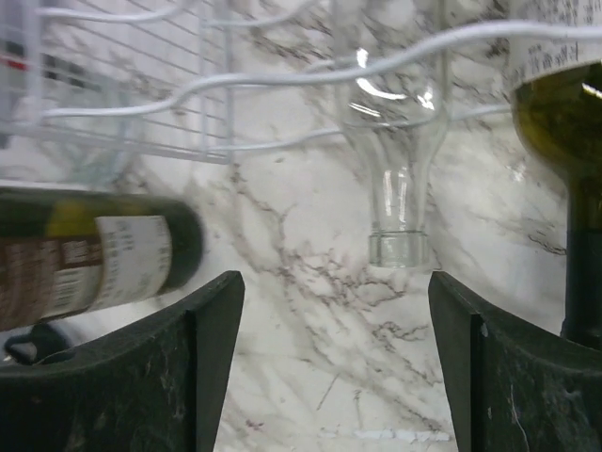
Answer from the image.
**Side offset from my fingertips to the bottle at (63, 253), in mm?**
About 141 mm left.

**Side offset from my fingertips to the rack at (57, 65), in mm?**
About 198 mm left.

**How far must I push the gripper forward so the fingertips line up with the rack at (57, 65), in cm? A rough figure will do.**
Still 18 cm.

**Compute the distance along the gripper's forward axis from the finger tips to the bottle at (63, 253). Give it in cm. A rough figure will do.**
The bottle at (63, 253) is 4 cm ahead.

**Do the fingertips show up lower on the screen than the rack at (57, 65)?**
Yes.

